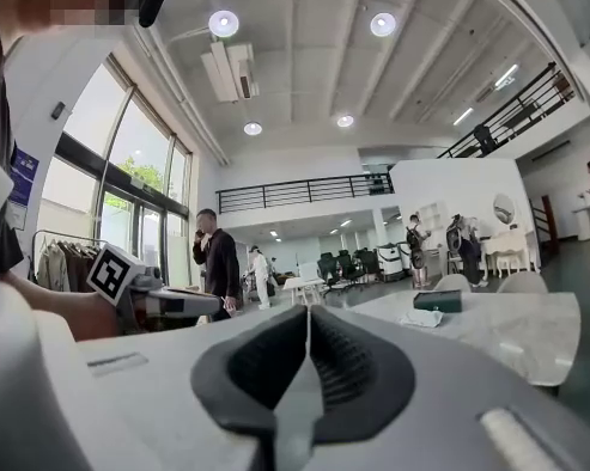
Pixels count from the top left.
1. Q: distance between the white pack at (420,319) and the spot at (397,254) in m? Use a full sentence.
The distance separating the white pack at (420,319) and the spot at (397,254) is roughly 4.92 metres.
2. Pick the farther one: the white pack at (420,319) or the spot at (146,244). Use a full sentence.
Of the white pack at (420,319) and the spot at (146,244), the camera is farther from the spot at (146,244).
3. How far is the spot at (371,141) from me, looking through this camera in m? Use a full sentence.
The spot at (371,141) sits 6.25 metres from the camera.
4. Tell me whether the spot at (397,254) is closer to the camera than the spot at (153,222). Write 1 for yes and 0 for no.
0
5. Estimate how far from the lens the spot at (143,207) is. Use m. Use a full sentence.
The distance from the camera to the spot at (143,207) is 3.00 metres.
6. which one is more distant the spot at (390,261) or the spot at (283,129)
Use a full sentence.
Between the spot at (390,261) and the spot at (283,129), the greater distance from the camera belongs to the spot at (283,129).
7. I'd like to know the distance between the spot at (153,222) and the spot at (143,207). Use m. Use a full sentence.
The distance from the spot at (153,222) to the spot at (143,207) is 0.43 metres.
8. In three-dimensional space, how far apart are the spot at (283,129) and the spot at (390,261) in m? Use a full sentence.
The straight-line distance between the spot at (283,129) and the spot at (390,261) is 6.06 metres.
